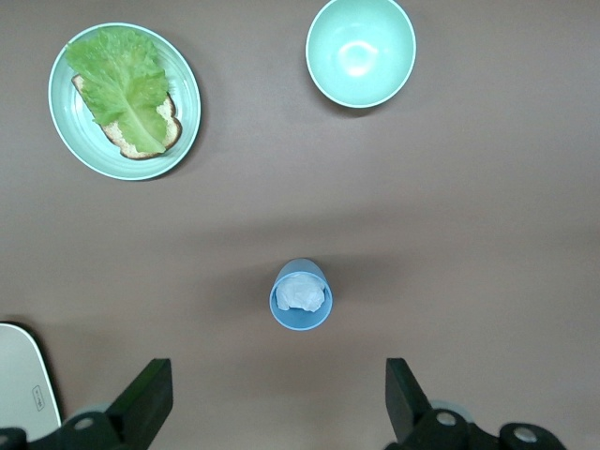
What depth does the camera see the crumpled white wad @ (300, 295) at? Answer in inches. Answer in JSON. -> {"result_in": 19.8}
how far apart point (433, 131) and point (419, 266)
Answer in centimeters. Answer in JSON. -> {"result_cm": 20.0}
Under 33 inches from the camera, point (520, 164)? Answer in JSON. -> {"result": true}
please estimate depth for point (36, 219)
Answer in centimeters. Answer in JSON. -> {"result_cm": 53.0}
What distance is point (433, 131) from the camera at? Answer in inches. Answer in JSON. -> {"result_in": 20.2}
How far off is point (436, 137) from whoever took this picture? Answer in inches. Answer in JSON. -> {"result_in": 20.3}
